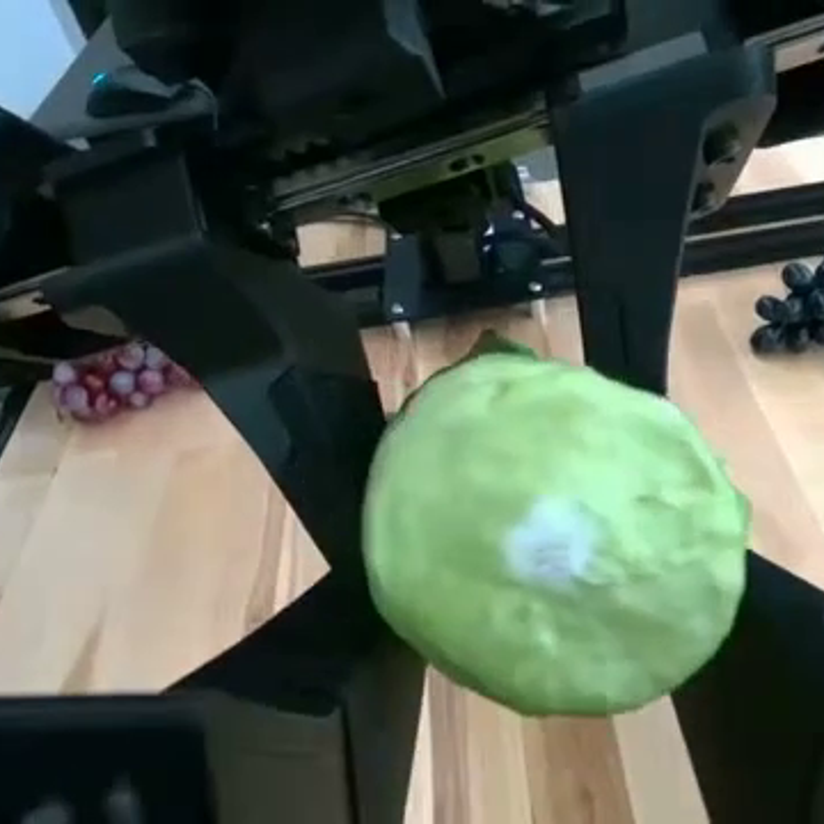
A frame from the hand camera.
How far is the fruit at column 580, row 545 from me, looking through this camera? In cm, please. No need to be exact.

The depth is 7 centimeters.

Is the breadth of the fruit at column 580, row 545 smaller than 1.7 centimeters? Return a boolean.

False

